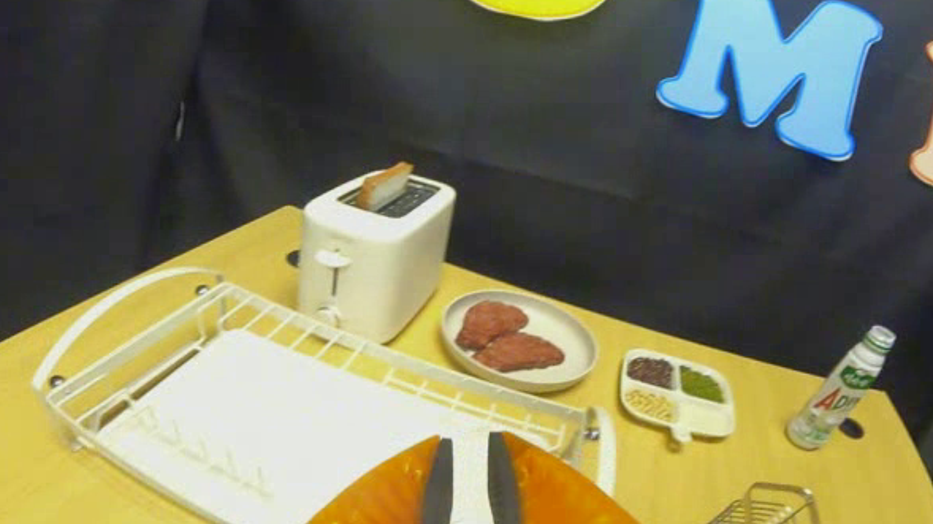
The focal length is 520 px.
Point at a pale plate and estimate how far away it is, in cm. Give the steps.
Position in the image: (552, 322)
Endpoints: (442, 315), (592, 365)
Apparent size = √((592 - 442)² + (365 - 315)²) = 158 px
Physical size ≈ 20.3 cm
Distance from the camera = focal length × physical size / apparent size = 520 × 20.3 / 158 = 66.8 cm
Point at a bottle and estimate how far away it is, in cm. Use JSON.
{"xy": [813, 425], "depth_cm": 50.1}
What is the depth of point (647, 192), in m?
0.791
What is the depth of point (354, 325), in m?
0.548
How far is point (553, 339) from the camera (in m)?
0.674
